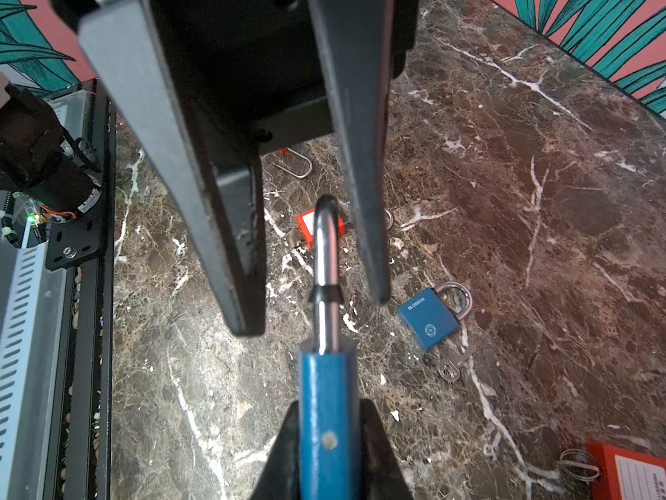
how far left or right do the fingers have to go to be in line with the white label located at [644, 484]
Report lengths in mm.
Looks like 222 mm to the right.

what sideways move puts the gripper in line with the blue padlock in mm?
About 97 mm to the right.

Tell me the distance between the camera and the white label located at [644, 484]. Report lengths in mm.
Maybe 202 mm.

Estimate how much forward motion is left before the fingertips draw even with the blue padlock. Report lengths in mm.
157 mm more.

